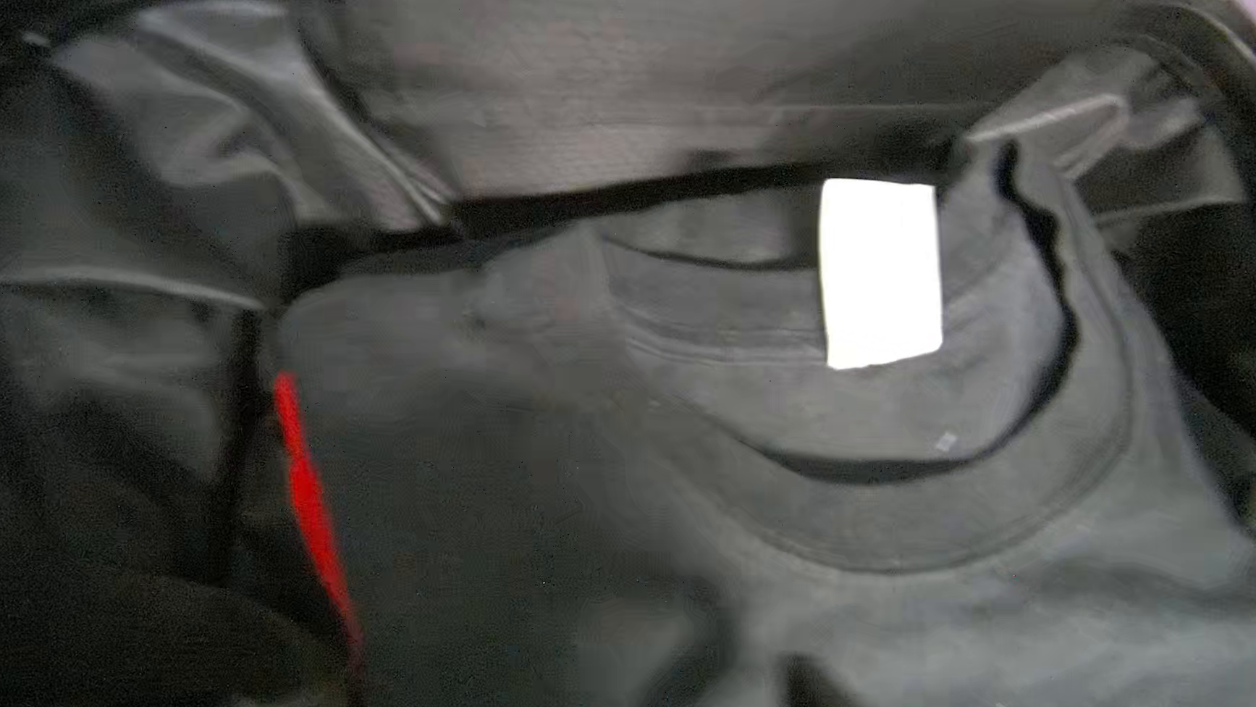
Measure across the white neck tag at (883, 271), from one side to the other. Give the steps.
True size ≈ 3.3 cm
Edges: (820, 275), (939, 269)
Size in the image = √((939 - 820)² + (275 - 269)²) = 119 px
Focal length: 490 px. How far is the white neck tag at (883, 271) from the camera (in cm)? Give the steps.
Depth = focal length × true size / size in the image = 490 × 3.3 / 119 = 13.6 cm
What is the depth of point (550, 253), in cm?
12.2
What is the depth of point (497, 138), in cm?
14.0
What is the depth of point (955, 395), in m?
0.14
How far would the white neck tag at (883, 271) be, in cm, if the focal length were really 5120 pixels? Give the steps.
Depth = focal length × true size / size in the image = 5120 × 3.3 / 119 = 142.0 cm
